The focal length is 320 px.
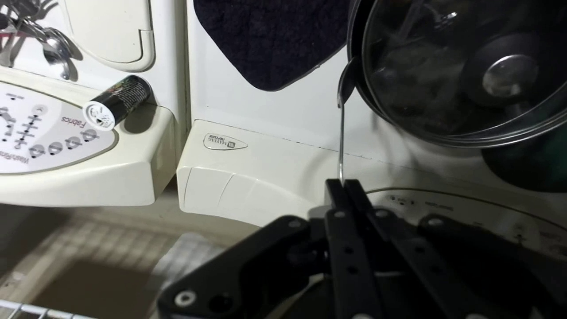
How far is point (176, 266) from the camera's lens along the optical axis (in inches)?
28.21

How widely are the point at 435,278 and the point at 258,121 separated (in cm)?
40.8

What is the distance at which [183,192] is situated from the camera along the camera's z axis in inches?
19.38

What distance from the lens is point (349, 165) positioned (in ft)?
1.596

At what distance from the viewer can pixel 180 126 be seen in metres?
0.505

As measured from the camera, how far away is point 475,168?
469 millimetres

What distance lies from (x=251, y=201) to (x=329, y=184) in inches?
13.29

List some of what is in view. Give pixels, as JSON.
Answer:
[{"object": "spoon", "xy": [347, 85]}]

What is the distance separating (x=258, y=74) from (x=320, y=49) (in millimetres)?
86

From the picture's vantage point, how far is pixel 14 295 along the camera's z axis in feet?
2.041

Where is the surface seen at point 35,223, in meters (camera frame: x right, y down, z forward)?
(-0.552, 0.137, 0.716)

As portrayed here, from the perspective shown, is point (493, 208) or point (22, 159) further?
point (493, 208)

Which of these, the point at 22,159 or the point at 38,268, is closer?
the point at 22,159

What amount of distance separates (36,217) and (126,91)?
50.7cm

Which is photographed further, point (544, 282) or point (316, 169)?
point (316, 169)

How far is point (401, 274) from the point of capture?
0.095 meters

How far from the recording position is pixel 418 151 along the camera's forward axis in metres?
0.469

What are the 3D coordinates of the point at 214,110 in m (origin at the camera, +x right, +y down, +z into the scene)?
(-0.105, -0.075, 0.478)
